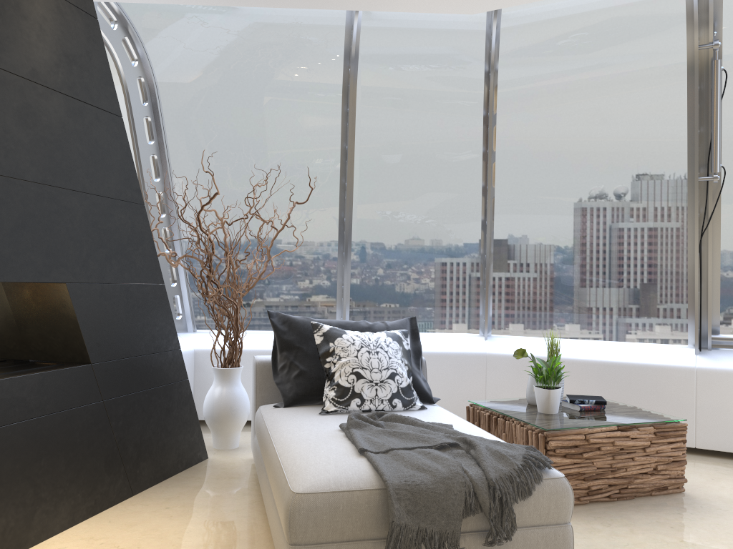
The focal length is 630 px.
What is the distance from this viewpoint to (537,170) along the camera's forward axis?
5192 mm

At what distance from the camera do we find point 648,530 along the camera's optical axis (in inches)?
121

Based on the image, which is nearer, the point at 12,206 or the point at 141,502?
the point at 12,206

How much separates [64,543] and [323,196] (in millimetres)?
3311

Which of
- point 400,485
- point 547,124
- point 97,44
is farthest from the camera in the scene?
point 547,124

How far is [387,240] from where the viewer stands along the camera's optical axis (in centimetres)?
551

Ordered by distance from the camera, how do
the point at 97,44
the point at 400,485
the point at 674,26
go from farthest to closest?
the point at 674,26
the point at 97,44
the point at 400,485

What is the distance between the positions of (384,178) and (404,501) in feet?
11.4

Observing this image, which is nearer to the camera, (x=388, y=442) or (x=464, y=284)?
(x=388, y=442)

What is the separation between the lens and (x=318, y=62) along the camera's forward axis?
501cm

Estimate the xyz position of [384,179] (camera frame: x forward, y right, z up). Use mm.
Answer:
(5360, 148, 807)

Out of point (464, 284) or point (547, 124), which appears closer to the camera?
point (547, 124)

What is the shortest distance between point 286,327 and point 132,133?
6.97 feet

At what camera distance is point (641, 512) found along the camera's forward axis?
131 inches

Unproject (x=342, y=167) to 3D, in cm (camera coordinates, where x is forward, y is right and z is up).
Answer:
(529, -20, 89)

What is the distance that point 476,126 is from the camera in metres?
5.28

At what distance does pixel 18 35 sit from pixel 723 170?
4.47 meters

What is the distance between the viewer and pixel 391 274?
18.4ft

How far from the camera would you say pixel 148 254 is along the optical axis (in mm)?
3562

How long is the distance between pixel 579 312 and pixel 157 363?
135 inches

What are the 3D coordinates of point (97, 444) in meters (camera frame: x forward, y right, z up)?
(3.17, -1.34, -0.85)

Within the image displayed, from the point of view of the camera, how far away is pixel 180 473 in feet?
12.7

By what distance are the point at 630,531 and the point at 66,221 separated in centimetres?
306
